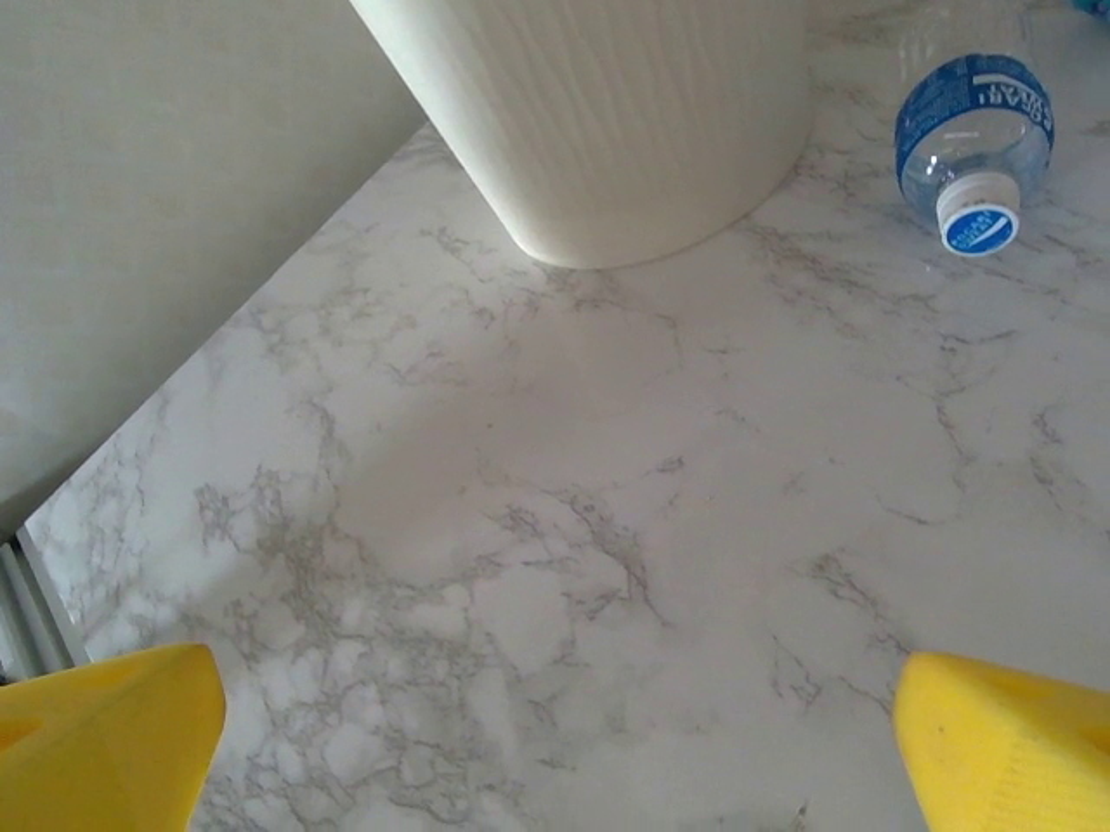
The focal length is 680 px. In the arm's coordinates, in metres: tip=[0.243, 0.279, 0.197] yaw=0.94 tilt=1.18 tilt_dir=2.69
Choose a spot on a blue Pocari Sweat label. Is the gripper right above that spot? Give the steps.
Blue Pocari Sweat label: pixel (973, 82)
Going straight down, the gripper lands: below the picture
Error right in the picture ≈ 0.155 m
Error up in the picture ≈ 0.279 m
Picture right, in the arm's axes = (cos(yaw), sin(yaw)) = (cos(0.94), sin(0.94)) = (0.590, 0.808)
Picture up, in the arm's axes = (-sin(yaw), cos(yaw)) = (-0.808, 0.590)
Move = error right · picture right + error up · picture up = 0.155 · (0.590, 0.808) + 0.279 · (-0.808, 0.590) = (-0.134, 0.290) m
New position = tip + move = (0.243, 0.279) + (-0.134, 0.290) = (0.109, 0.569) m
Length of the move = √((-0.134)² + 0.290²) = 0.319 m
Lined up (within 0.02 m)? 0.319 ≥ 0.02, so no
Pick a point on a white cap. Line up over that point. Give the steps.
White cap: pixel (980, 203)
Going straight down, the gripper lands: below the picture
Error right in the picture ≈ 0.138 m
Error up in the picture ≈ 0.223 m
Picture right, in the arm's axes = (cos(yaw), sin(yaw)) = (cos(0.94), sin(0.94)) = (0.590, 0.808)
Picture up, in the arm's axes = (-sin(yaw), cos(yaw)) = (-0.808, 0.590)
Move = error right · picture right + error up · picture up = 0.138 · (0.590, 0.808) + 0.223 · (-0.808, 0.590) = (-0.099, 0.243) m
New position = tip + move = (0.243, 0.279) + (-0.099, 0.243) = (0.144, 0.522) m
Length of the move = √((-0.099)² + 0.243²) = 0.262 m
Lined up to begin with (within 0.02 m)? 0.262 ≥ 0.02, so no
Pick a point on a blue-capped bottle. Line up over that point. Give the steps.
Blue-capped bottle: pixel (977, 129)
Going straight down, the gripper lands: below the picture
Error right in the picture ≈ 0.150 m
Error up in the picture ≈ 0.258 m
Picture right, in the arm's axes = (cos(yaw), sin(yaw)) = (cos(0.94), sin(0.94)) = (0.590, 0.808)
Picture up, in the arm's axes = (-sin(yaw), cos(yaw)) = (-0.808, 0.590)
Move = error right · picture right + error up · picture up = 0.150 · (0.590, 0.808) + 0.258 · (-0.808, 0.590) = (-0.120, 0.273) m
New position = tip + move = (0.243, 0.279) + (-0.120, 0.273) = (0.123, 0.552) m
Length of the move = √((-0.120)² + 0.273²) = 0.298 m
Lined up to begin with (within 0.02 m)? 0.298 ≥ 0.02, so no
